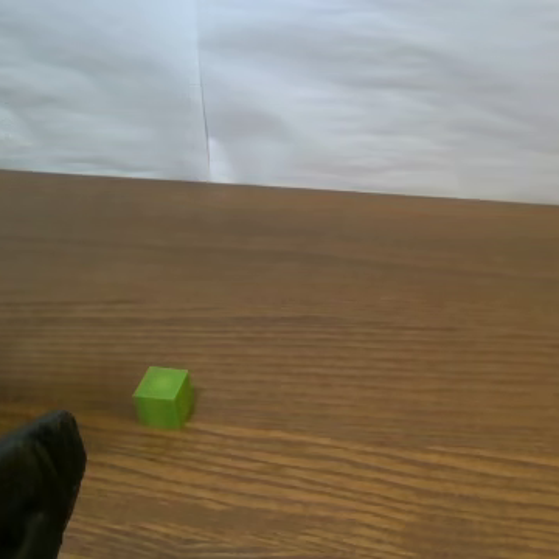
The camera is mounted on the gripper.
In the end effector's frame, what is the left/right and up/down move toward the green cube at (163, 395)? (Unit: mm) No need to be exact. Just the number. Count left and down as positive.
103, 131
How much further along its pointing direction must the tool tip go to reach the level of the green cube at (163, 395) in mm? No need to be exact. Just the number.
164
